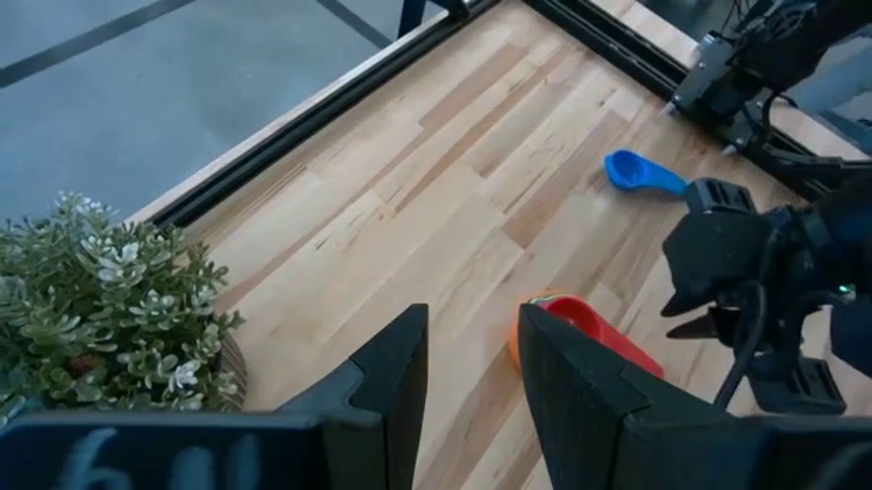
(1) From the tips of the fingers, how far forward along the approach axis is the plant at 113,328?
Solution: 3.4in
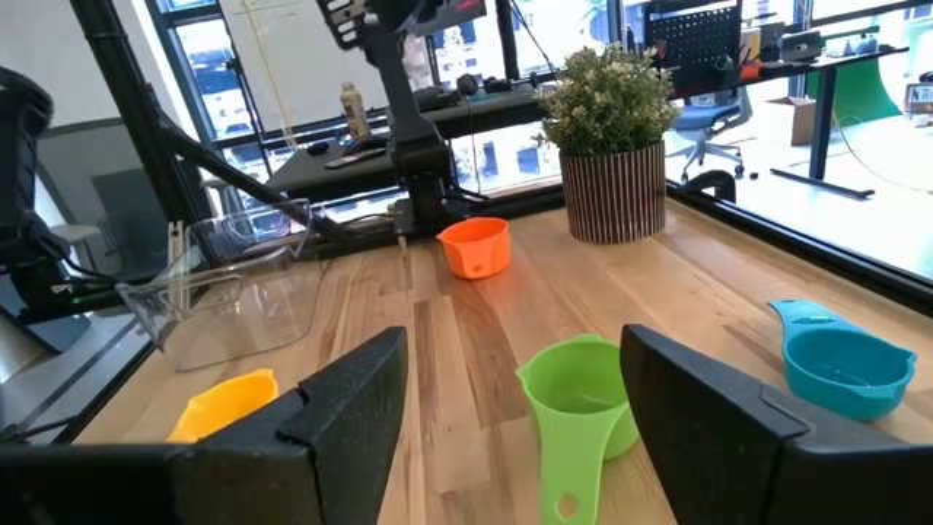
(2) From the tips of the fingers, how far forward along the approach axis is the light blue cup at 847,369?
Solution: 6.8in
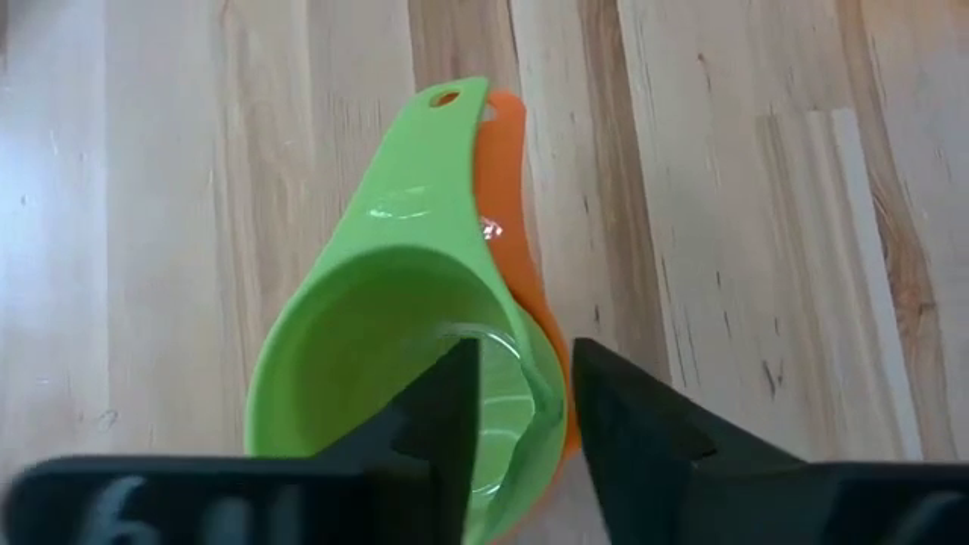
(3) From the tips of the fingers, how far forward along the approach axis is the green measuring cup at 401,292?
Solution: 0.9in
